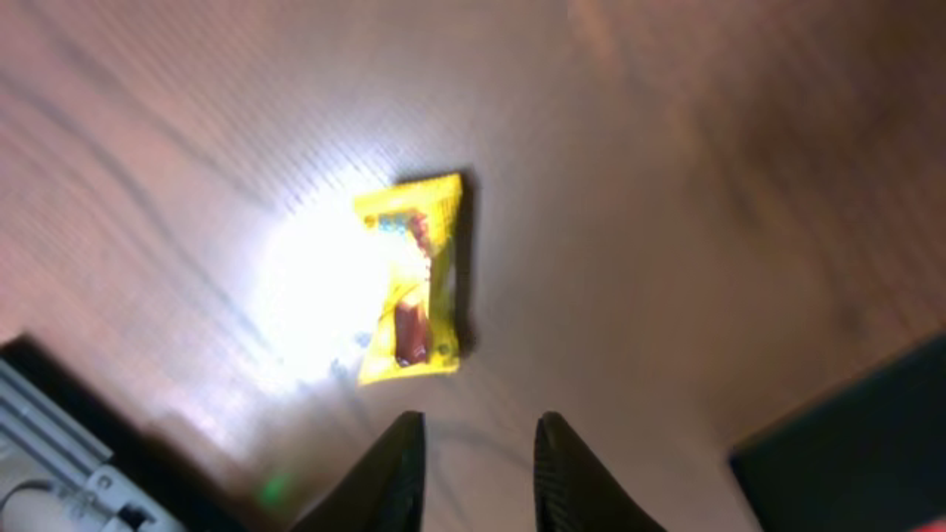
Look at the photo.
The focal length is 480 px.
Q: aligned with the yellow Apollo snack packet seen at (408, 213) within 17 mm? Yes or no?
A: no
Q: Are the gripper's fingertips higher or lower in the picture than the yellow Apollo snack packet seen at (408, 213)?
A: lower
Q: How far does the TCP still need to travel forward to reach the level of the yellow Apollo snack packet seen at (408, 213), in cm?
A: 15
